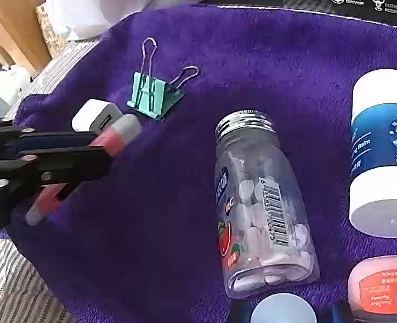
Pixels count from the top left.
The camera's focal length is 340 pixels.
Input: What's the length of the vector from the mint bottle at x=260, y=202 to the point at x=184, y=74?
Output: It's about 155 mm.
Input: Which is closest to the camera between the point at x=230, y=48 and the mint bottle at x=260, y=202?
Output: Looks like the mint bottle at x=260, y=202.
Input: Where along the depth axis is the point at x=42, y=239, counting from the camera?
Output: Depth: 182 mm.
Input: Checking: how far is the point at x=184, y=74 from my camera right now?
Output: Its depth is about 249 mm.
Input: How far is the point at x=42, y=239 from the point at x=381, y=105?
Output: Estimated: 190 mm.
